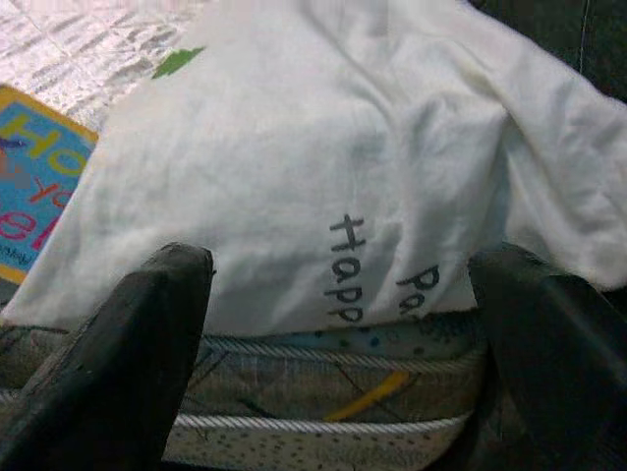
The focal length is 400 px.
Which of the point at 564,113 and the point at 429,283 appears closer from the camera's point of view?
the point at 564,113

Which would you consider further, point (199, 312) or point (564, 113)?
point (564, 113)

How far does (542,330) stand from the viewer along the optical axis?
0.072 meters

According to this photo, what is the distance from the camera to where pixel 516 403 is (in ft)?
0.270

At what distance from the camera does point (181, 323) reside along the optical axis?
0.079 metres

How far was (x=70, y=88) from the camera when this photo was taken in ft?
1.682

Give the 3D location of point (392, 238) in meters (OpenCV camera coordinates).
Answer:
(0.040, 0.001, 0.205)

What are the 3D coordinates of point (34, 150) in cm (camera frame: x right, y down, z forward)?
(-17.6, -5.4, 25.1)

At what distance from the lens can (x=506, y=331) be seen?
8.6cm

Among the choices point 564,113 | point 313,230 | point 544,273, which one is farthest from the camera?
point 313,230

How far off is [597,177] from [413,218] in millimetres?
78

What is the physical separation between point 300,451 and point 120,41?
0.641 metres

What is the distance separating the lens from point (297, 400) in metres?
0.295

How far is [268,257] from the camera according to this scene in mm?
217

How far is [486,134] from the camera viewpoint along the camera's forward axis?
7.24 inches

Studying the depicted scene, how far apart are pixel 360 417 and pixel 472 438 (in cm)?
9.8

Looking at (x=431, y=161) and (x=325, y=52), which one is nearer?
(x=431, y=161)

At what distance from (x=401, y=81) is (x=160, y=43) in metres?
0.571

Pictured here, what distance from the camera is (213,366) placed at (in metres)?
0.278

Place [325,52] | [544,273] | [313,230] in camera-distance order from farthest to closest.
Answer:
[325,52] > [313,230] > [544,273]

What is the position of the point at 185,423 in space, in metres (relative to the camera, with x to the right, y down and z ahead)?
(-0.099, 0.145, 0.309)

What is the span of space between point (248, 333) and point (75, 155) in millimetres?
163

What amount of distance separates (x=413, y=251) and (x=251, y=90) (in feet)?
0.437
